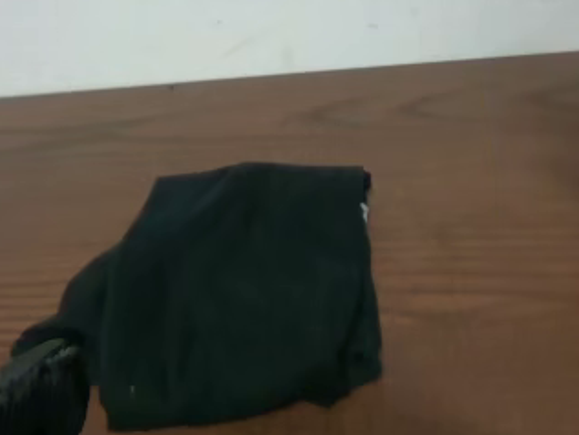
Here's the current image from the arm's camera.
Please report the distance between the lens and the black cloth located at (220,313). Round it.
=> 29 centimeters
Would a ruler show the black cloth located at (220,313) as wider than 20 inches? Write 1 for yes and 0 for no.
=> 0
